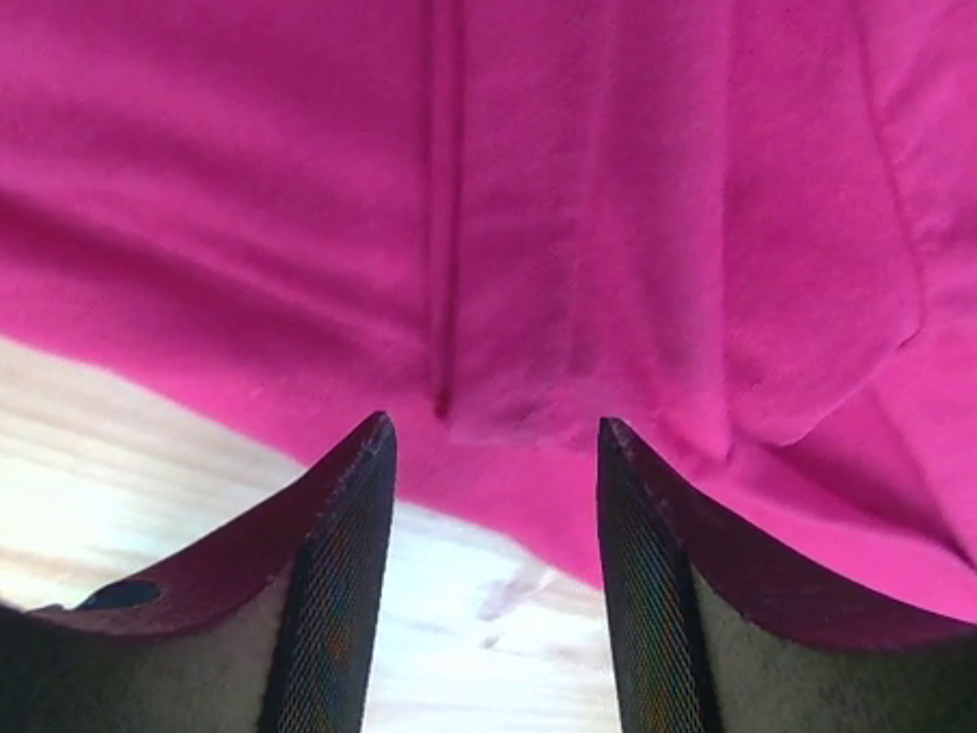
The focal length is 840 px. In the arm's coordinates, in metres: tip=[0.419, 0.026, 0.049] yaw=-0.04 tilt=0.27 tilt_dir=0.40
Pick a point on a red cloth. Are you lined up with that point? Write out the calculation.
Red cloth: at (339, 61)
Going straight down, the gripper lands at: (454, 310)
Offset right in the image ~ -0.017 m
Offset up in the image ~ 0.058 m
Image right, in the arm's axes = (cos(yaw), sin(yaw)) = (cos(-0.04), sin(-0.04)) = (0.999, -0.040)
Image up, in the arm's axes = (-sin(yaw), cos(yaw)) = (0.040, 0.999)
Move = offset right * image right + offset up * image up = -0.017 * (0.999, -0.040) + 0.058 * (0.040, 0.999) = (-0.015, 0.059) m
Goal = tip + move = (0.419, 0.026) + (-0.015, 0.059) = (0.404, 0.085) m
Length of the move = sqrt((-0.015)**2 + 0.059**2) = 0.061 m
Lined up (within 0.02 m)? 0.061 >= 0.02, so no
